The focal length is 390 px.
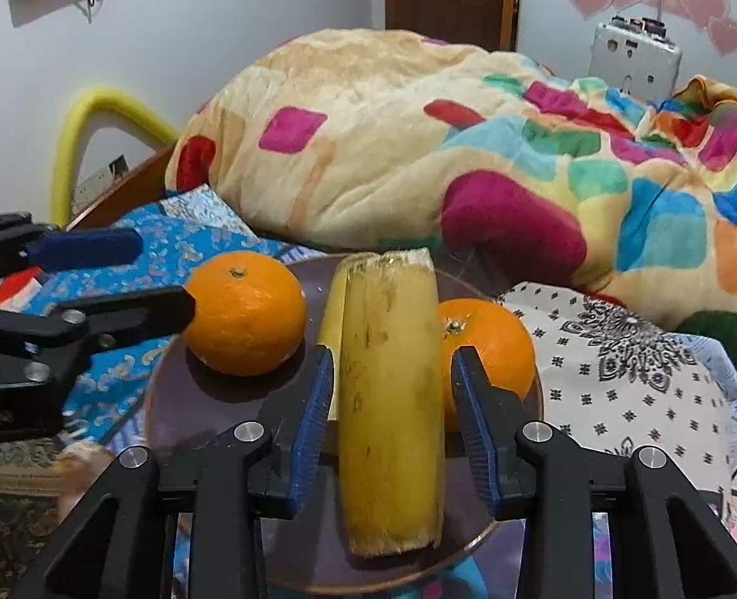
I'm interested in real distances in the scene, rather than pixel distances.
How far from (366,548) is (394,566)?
0.059ft

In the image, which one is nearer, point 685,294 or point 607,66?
point 685,294

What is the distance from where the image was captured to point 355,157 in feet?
1.502

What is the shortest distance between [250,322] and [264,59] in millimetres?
666

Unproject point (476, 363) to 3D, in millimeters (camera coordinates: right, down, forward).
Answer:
(30, 18, 107)

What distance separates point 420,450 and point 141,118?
1.408m

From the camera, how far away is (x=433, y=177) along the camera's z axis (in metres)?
0.384

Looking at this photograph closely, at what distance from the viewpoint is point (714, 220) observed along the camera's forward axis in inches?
13.06

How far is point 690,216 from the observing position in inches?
13.60

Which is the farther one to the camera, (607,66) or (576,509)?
(607,66)

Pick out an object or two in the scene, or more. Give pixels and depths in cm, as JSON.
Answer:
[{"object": "dark plate", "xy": [179, 433], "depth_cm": 17.1}]

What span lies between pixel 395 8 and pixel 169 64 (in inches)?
69.10

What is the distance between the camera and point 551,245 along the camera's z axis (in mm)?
343

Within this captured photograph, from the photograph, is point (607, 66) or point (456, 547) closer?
point (456, 547)

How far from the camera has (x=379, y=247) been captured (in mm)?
430

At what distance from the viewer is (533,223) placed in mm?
340

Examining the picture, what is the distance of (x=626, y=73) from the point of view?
3.503 ft

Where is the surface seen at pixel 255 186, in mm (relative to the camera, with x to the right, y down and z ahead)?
(-157, -153, 510)
